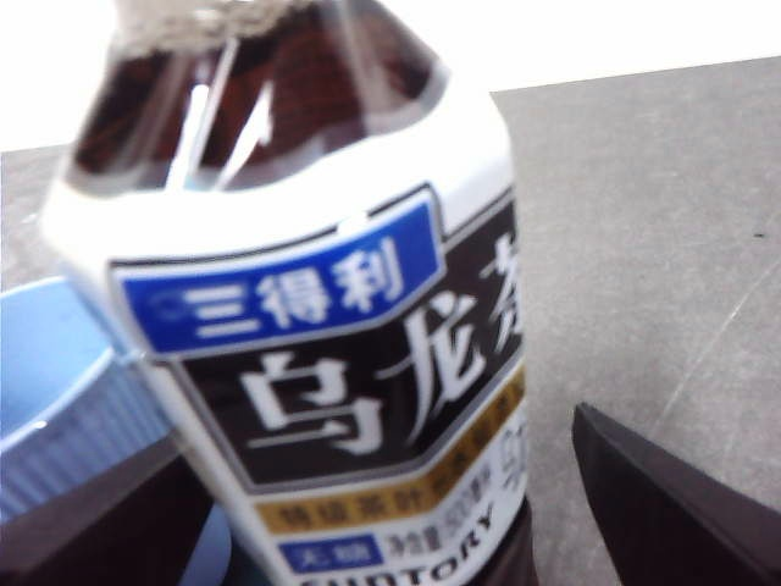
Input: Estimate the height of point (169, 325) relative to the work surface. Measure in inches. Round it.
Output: approximately 6 inches
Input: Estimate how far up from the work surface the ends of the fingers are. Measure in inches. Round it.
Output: approximately 4 inches
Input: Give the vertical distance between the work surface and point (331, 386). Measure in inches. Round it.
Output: approximately 6 inches
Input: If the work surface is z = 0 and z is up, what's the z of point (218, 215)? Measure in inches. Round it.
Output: approximately 7 inches
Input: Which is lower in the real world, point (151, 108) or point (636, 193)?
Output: point (636, 193)
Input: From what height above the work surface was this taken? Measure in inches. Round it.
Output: approximately 8 inches
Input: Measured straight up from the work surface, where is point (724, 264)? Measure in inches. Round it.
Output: approximately 0 inches
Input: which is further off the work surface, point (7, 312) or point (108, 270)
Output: point (108, 270)
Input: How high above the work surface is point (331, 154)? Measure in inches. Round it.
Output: approximately 7 inches
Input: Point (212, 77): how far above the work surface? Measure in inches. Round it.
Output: approximately 7 inches
